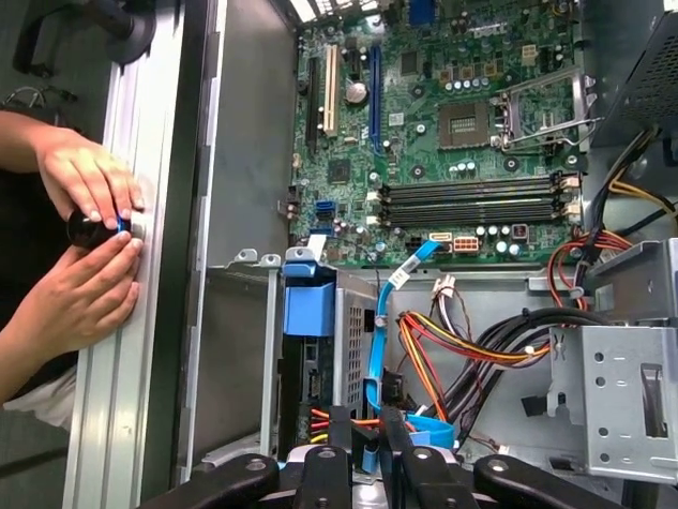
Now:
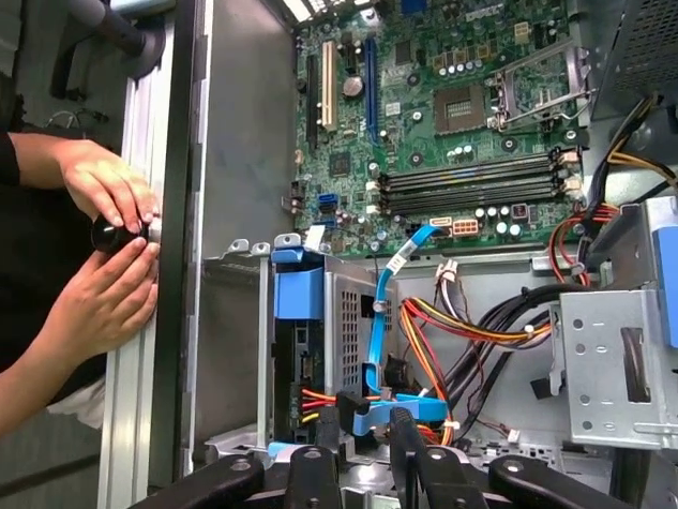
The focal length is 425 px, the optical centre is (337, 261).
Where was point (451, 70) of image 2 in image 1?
[457, 85]
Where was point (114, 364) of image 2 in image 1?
[85, 364]
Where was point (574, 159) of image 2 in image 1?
[576, 184]
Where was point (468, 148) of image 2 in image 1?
[471, 165]
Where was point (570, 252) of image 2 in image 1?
[567, 274]
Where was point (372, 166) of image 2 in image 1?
[372, 176]
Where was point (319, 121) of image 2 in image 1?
[320, 126]
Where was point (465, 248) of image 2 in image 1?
[463, 264]
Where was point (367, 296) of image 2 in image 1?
[369, 310]
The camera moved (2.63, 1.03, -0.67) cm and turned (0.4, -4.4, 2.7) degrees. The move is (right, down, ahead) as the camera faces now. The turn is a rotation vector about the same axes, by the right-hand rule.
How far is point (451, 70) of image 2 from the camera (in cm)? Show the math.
Match in image 1: (457, 85)
Lens distortion: small
With the camera's turn undone = (457, 85) rotated by (-0.4, 4.4, -2.7) degrees = (484, 78)
Parallax in x = 484 - 451 = 33 px
Pixels from centre = 484 - 337 = 147 px
Depth = (focal length * move right - pixels from centre * move ahead) / parallax = (425 * 2.63 - 147 * (-0.67)) / 33 = (1117.75 - (-98.49)) / 33 = 1216.24 / 33 = 36.9 cm
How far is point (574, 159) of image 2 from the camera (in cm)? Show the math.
Match in image 1: (576, 184)
Lens distortion: small
With the camera's turn undone = (576, 184) rotated by (-0.4, 4.4, -2.7) degrees = (617, 171)
Parallax in x = 617 - 574 = 43 px
Pixels from centre = 617 - 337 = 280 px
Depth = (focal length * move right - pixels from centre * move ahead) / parallax = (425 * 2.63 - 280 * (-0.67)) / 43 = (1117.75 - (-187.6)) / 43 = 1305.35 / 43 = 30.4 cm
